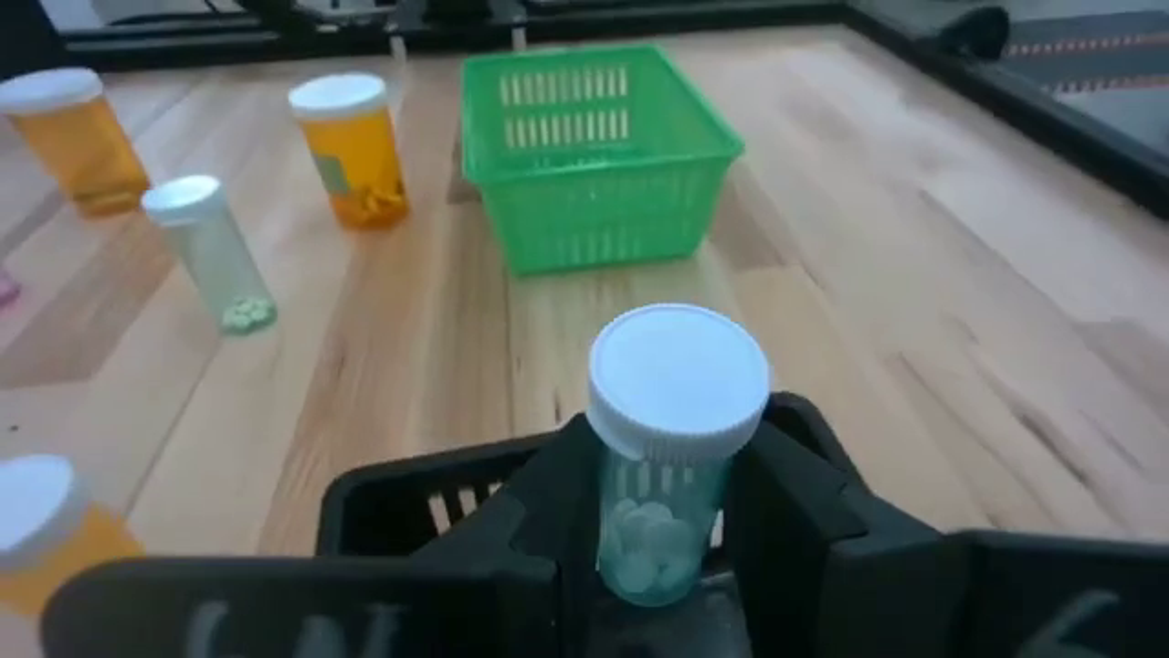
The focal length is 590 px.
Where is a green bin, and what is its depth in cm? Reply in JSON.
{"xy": [589, 147], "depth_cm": 36.3}
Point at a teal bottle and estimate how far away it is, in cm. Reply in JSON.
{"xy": [667, 459], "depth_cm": 8.4}
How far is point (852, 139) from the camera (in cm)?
37.1
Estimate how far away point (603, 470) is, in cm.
9.3
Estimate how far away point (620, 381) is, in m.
0.09
